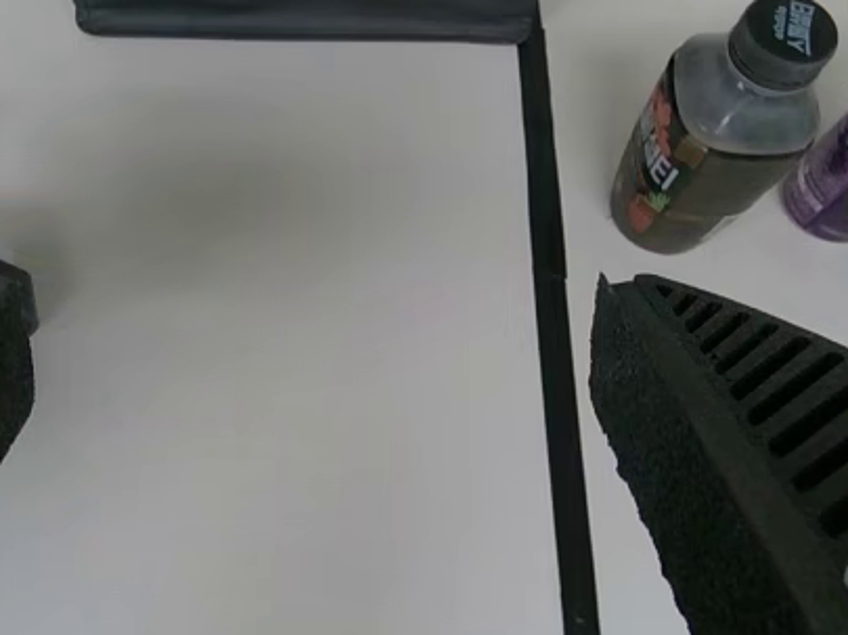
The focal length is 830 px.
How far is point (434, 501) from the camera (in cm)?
42.1
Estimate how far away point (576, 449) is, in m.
0.43
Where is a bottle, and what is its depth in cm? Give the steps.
Position in the image: (729, 122)
Edge pixels: (658, 85), (793, 161)
Size in the image = √((793 - 658)² + (161 - 85)²) = 155 px
Actual size ≈ 7.1 cm
Distance from the camera = focal length · actual size / size in the image = 830 · 7.1 / 155 = 38.0 cm
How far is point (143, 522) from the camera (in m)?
0.41
